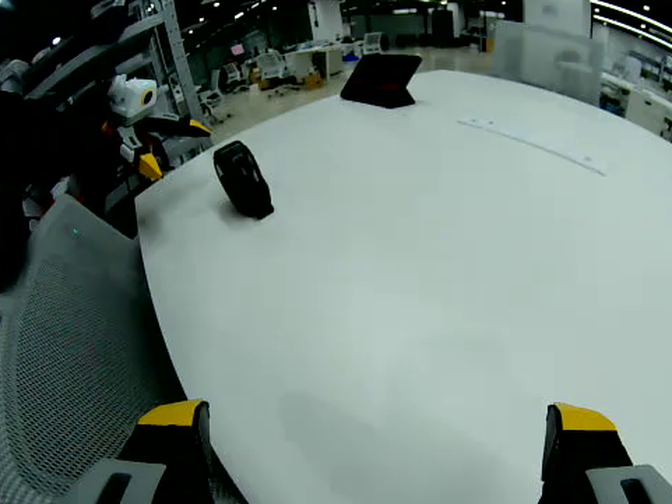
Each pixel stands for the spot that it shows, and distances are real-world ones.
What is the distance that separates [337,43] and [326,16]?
1.022m

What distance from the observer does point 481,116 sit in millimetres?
494

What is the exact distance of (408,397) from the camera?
0.175 m

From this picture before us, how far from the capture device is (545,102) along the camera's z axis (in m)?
0.560

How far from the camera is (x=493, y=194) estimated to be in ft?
1.016

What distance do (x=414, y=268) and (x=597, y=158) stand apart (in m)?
0.424

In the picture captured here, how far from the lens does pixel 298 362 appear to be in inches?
8.29

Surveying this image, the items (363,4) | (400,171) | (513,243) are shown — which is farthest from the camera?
(363,4)

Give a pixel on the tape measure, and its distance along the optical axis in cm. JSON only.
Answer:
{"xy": [243, 178], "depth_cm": 34.7}

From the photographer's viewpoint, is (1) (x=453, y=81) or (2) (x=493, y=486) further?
(1) (x=453, y=81)

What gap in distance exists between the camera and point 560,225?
0.254 m

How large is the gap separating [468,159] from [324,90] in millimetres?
3661

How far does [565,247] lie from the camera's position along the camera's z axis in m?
0.232

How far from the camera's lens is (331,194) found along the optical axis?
1.190ft

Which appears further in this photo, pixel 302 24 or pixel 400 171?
pixel 302 24

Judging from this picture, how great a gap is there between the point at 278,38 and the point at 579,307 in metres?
6.429

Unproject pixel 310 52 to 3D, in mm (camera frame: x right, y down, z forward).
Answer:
(-465, -2884, 3589)

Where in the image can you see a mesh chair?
(67,366)

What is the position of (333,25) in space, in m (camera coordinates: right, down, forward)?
(-0.218, -4.179, 4.322)
